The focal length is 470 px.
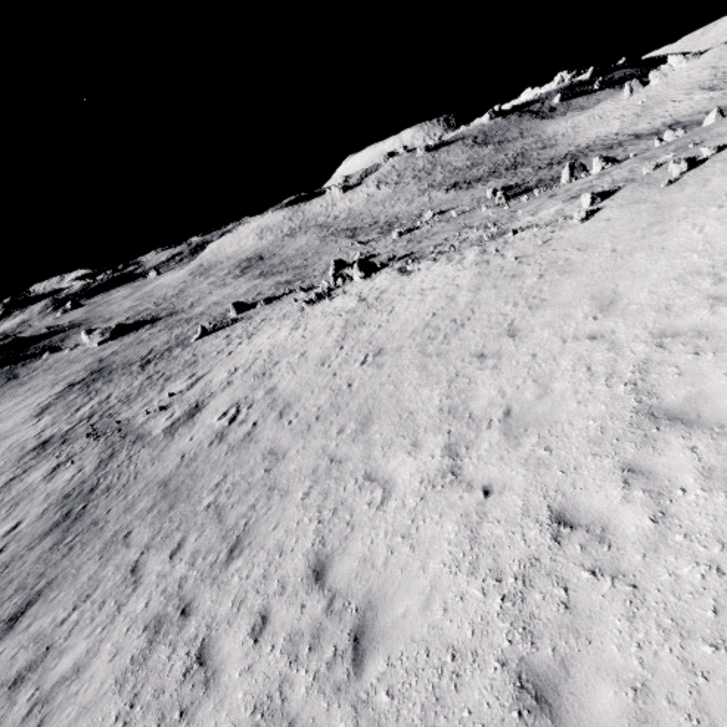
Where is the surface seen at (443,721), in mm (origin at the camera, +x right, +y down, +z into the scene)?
(829, 3749, 4732)

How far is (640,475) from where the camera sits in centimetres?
606

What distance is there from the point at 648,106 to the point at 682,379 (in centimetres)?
8214

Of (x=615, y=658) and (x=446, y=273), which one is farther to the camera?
(x=446, y=273)

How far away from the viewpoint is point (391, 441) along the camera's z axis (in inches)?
399

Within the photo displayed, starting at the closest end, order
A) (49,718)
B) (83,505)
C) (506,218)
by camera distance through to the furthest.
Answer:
1. (49,718)
2. (83,505)
3. (506,218)

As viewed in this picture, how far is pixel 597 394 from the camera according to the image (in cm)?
786

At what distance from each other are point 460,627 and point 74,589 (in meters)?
9.75

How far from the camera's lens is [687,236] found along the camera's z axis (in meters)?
10.5

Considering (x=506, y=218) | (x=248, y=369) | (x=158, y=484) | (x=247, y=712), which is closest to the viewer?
(x=247, y=712)

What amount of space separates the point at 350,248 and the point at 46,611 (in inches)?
2127

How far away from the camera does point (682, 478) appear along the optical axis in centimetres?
569

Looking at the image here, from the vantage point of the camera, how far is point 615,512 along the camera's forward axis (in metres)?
5.80

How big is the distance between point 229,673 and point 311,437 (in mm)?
6194

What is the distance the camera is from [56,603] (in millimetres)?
10529

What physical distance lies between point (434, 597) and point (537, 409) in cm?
391

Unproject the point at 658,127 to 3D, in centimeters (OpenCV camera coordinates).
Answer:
(3464, -2757, 5689)

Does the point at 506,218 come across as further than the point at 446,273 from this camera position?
Yes

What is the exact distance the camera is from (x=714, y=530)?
16.3 feet

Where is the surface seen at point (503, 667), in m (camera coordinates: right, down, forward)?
(1.50, 3.27, 4.90)

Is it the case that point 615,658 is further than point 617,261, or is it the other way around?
point 617,261

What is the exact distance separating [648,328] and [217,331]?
3782 cm

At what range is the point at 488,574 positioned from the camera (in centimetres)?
599
